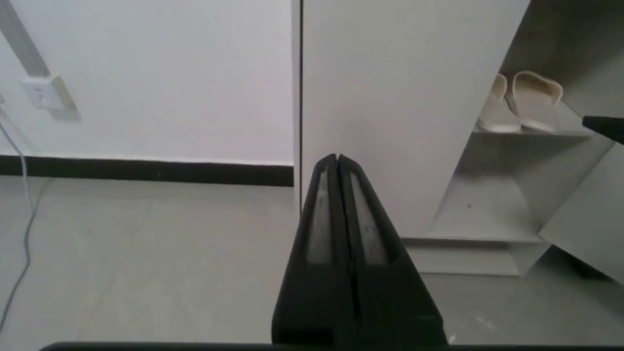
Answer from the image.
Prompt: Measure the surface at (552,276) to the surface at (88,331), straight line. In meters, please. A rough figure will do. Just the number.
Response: 1.11

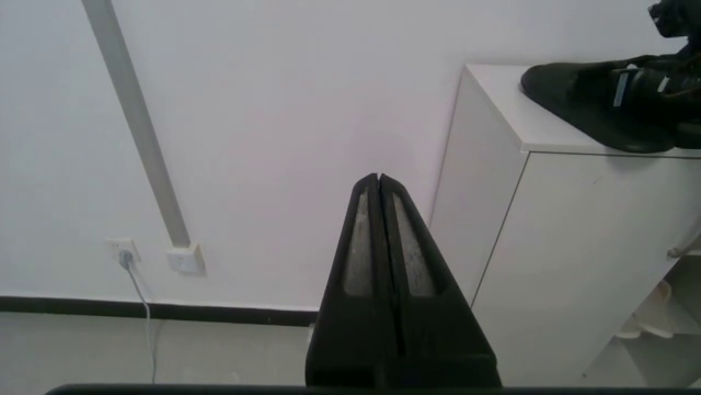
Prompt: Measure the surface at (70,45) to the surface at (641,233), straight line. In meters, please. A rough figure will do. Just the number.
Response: 0.97

